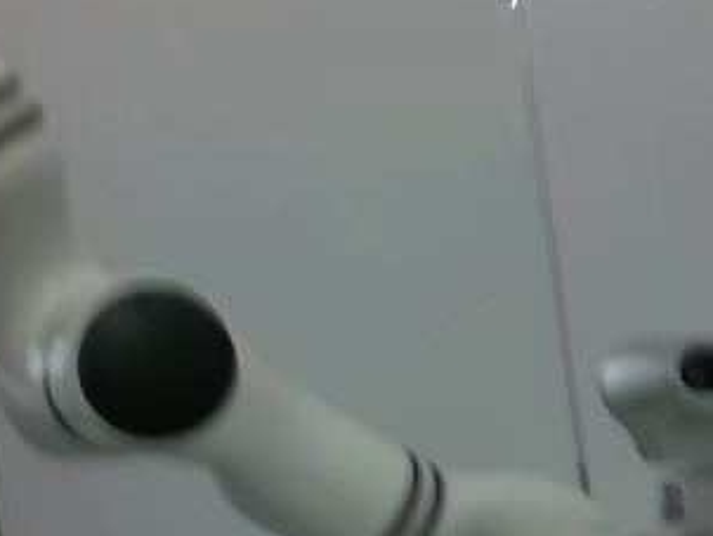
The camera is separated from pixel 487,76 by 90 centimeters.
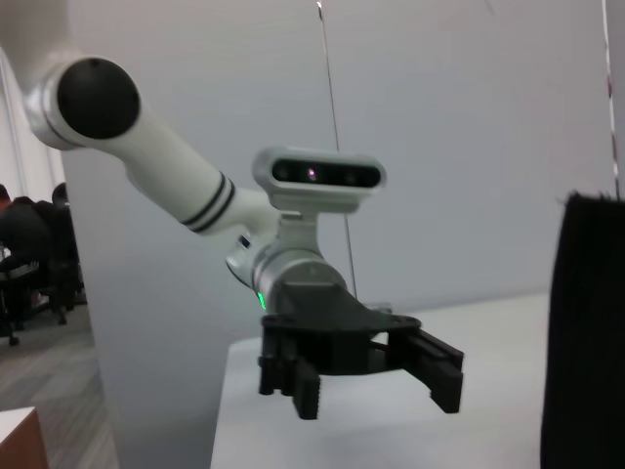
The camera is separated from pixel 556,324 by 28 centimeters.
